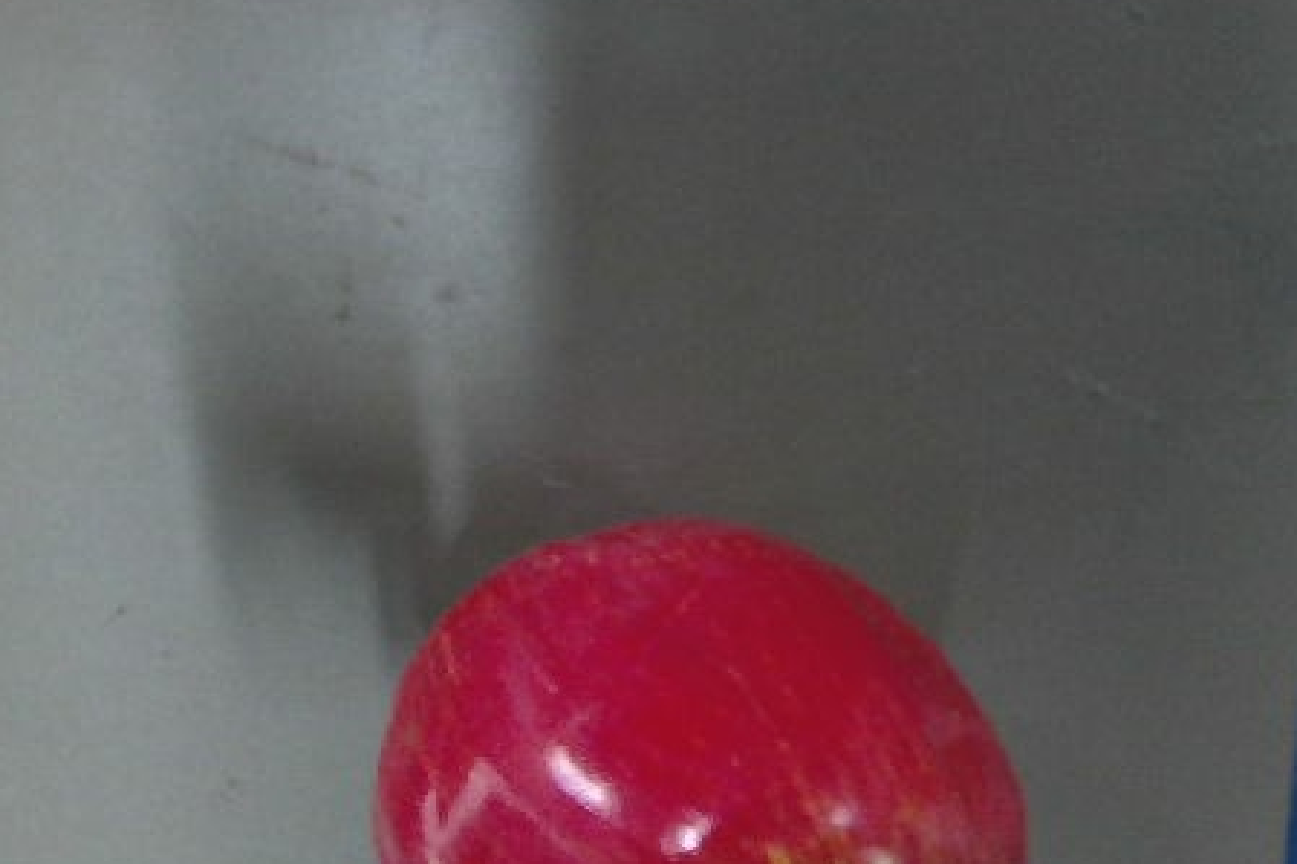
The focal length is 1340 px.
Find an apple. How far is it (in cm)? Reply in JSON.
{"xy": [700, 810], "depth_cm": 14.1}
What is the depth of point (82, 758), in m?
0.207
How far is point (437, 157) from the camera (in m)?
0.181
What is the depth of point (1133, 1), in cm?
17.7
